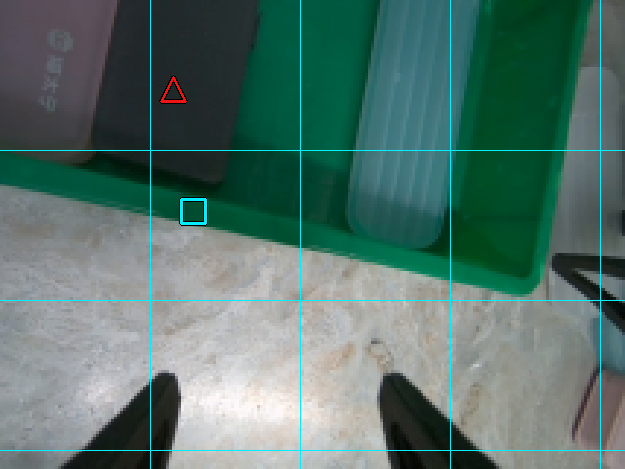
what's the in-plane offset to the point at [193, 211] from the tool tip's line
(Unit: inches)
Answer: left: 1.5 inches, up: 1.8 inches
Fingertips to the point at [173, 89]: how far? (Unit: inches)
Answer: 5.5 inches
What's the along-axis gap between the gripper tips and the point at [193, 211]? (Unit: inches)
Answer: 1.7 inches
